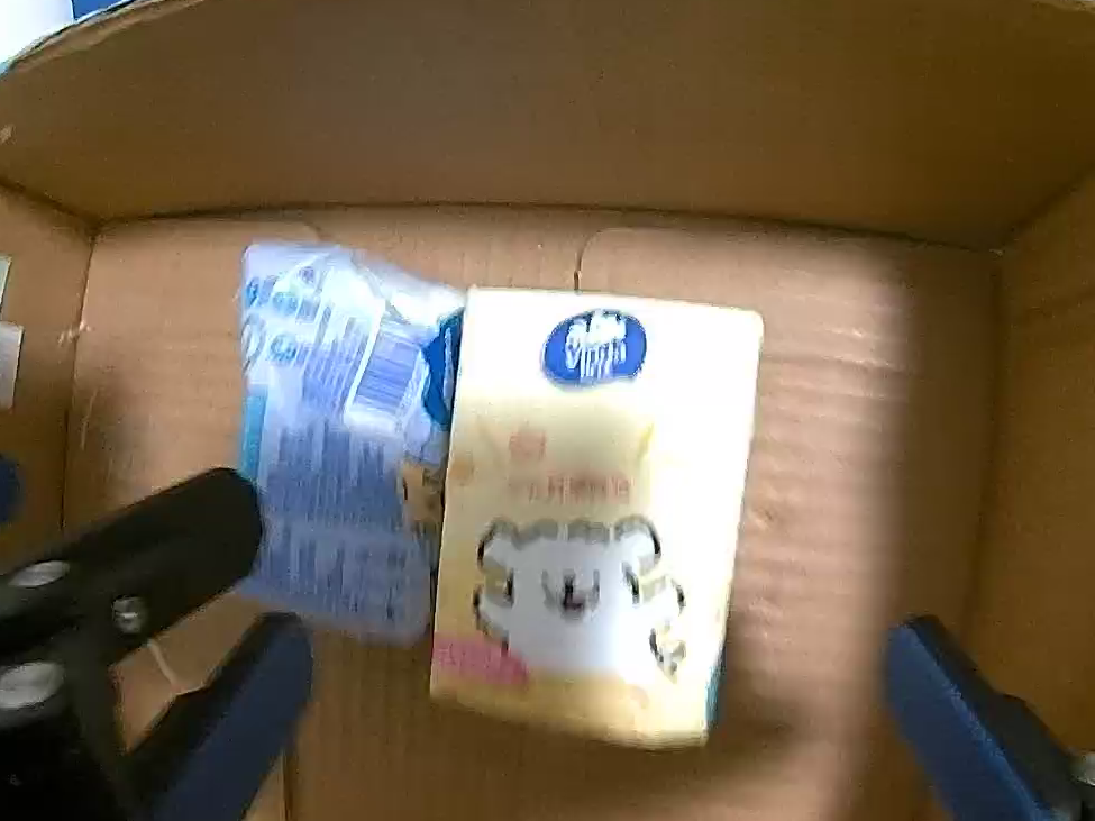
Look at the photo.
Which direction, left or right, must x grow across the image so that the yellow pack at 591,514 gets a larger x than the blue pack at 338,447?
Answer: right
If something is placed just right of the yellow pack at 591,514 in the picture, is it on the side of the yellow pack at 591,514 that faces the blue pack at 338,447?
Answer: no
